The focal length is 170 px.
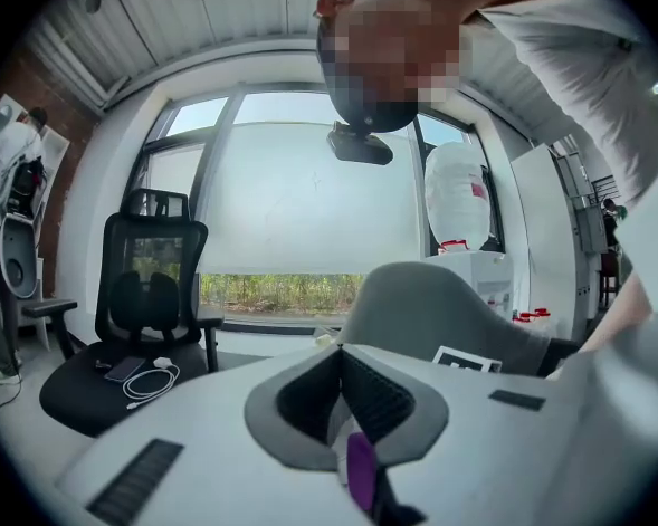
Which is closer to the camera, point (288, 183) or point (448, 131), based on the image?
point (288, 183)

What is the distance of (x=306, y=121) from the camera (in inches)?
45.95

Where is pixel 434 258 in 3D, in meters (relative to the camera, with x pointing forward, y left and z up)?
(0.603, -0.418, 0.017)

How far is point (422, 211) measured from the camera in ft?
3.762

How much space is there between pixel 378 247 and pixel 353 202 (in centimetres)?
36.1

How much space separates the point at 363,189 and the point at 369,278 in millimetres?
1011

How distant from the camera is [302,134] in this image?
1.152m

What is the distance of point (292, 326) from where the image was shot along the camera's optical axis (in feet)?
3.410

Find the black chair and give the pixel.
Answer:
(146, 311)

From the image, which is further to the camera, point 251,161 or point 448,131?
point 448,131

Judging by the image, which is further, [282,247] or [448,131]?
[448,131]

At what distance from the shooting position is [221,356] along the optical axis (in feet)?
2.321

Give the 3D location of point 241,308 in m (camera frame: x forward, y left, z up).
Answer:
(1.073, 0.600, -0.316)

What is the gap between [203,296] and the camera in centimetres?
105.1

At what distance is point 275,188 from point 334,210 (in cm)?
45.2

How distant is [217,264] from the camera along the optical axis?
40.96 inches

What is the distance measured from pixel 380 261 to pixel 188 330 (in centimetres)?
115.1

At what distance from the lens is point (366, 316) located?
0.305 m
